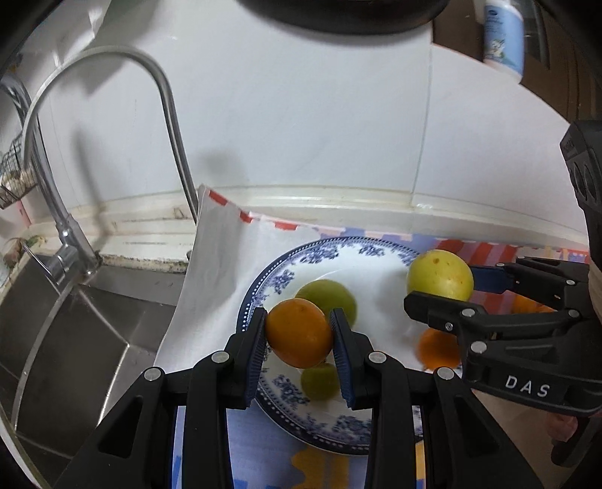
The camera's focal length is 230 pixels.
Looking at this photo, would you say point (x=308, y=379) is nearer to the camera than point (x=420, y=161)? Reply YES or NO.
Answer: YES
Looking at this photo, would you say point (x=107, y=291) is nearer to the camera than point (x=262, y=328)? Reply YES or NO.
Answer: NO
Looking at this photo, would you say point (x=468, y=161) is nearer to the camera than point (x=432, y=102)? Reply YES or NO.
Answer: NO
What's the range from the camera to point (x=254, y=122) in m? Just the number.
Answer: 0.217
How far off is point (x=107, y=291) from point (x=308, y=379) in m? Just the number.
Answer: 0.312
